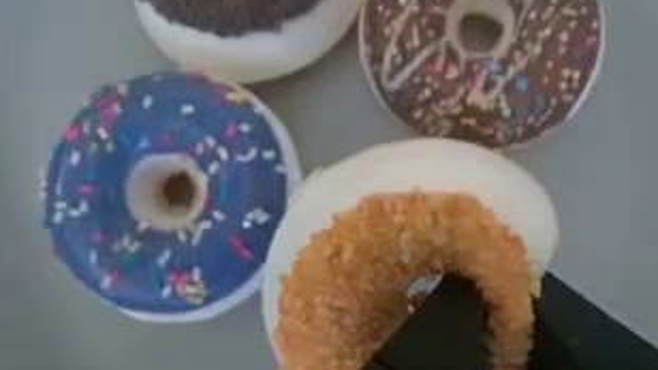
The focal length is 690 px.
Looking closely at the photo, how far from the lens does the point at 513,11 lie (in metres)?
0.135

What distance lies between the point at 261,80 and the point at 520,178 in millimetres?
66

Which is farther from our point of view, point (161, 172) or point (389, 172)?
point (161, 172)

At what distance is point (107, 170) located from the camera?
0.137 metres

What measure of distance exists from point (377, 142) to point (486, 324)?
68 mm

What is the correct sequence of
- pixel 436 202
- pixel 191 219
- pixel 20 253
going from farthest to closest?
pixel 20 253
pixel 191 219
pixel 436 202

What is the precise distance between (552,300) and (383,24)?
6.8 cm

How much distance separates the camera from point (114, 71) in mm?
161

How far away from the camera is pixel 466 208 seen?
87mm

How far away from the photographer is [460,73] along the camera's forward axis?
0.441 feet

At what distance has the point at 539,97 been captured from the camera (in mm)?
133

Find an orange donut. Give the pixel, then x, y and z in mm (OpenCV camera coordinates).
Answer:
(396,281), at (9, 13, 92)

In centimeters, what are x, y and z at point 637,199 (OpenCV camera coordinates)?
(6.5, 0.3, 13.9)

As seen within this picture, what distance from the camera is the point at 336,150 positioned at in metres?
0.151

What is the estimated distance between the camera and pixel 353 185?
0.093 metres

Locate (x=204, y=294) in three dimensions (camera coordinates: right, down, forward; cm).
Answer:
(-2.2, 2.0, 12.9)

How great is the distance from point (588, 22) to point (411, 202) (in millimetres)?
69

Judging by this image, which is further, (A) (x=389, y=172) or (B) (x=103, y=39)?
(B) (x=103, y=39)
